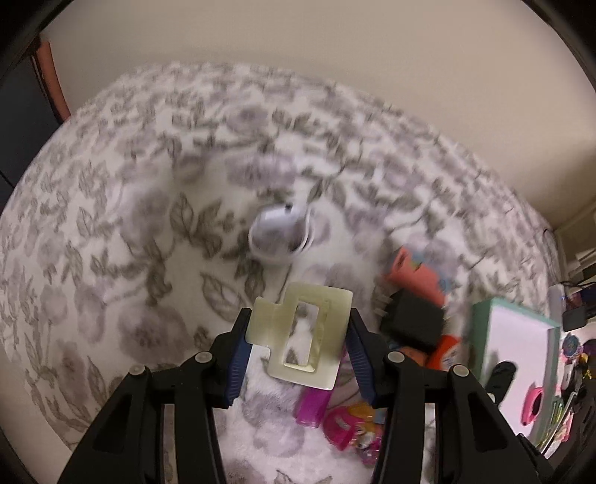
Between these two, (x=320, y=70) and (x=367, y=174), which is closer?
(x=367, y=174)

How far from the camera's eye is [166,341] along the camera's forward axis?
0.529ft

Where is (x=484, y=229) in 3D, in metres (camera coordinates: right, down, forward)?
(0.278, -0.039, 0.255)

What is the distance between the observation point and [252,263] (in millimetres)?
197

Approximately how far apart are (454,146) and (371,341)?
1.430 feet

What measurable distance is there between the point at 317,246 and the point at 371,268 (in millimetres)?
56

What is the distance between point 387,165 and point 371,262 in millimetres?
142

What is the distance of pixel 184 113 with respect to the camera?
26.6 centimetres

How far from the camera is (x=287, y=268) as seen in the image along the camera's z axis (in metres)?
0.20

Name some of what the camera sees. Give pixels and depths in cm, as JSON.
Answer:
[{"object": "cream hair clip", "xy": [301, 331], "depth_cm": 18.1}]

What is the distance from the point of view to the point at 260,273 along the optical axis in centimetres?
19.5

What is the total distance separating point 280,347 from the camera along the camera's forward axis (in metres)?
0.10

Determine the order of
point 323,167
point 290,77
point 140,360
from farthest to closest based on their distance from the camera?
1. point 290,77
2. point 323,167
3. point 140,360

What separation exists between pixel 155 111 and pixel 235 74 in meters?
0.17

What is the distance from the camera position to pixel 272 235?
0.21m

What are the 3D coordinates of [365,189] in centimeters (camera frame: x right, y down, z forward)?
(7.7, -7.5, 24.3)

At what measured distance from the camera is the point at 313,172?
243 mm

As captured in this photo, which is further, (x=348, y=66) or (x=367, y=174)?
(x=348, y=66)
